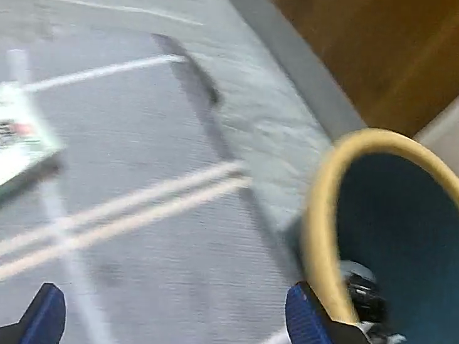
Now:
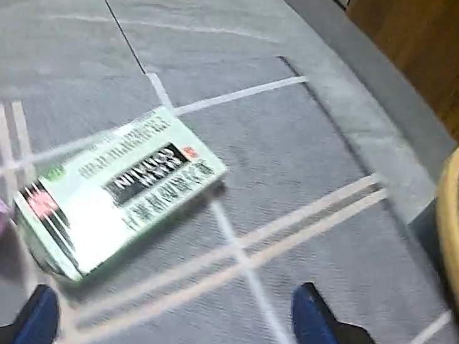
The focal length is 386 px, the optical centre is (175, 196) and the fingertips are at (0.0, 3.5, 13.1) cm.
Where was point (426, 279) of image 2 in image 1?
[280, 276]
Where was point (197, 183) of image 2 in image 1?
[29, 160]
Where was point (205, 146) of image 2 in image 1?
[47, 123]
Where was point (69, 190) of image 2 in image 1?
out of view
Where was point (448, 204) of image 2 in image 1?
[319, 197]
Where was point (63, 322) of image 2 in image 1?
out of view
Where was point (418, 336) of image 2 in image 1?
[271, 337]
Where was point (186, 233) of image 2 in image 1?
[14, 209]
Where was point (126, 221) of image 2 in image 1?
out of view
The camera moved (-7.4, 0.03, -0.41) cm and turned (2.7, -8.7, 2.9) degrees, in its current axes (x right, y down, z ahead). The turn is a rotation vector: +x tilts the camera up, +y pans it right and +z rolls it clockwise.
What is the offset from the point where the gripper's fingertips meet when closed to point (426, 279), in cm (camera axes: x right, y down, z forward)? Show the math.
In image 1: (280, 276)
Lens distortion: too large to triangulate
Depth by eye ≈ 24.3 cm
Right of the camera ≈ 19.1 cm
Down from the camera ≈ 6.3 cm
Offset = (right, down, depth) - fingertips = (19.1, 6.3, 24.3) - (0.0, 3.5, 13.1) = (19.1, 2.8, 11.2) cm
Would closing now pinch that exact spot? no
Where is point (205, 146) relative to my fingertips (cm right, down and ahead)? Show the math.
In image 1: (47, 123)
Lens distortion: too large to triangulate
Depth by eye ≈ 26.2 cm
Right of the camera = (x - centre x) × depth / focal length = (205 - 175) × 26.2 / 386 = 2.0 cm
Down from the camera = (y - centre y) × depth / focal length = (146 - 196) × 26.2 / 386 = -3.4 cm
Offset = (right, down, depth) - fingertips = (2.0, -3.4, 26.2) - (0.0, 3.5, 13.1) = (2.0, -6.9, 13.1) cm
Would closing now pinch that exact spot? no
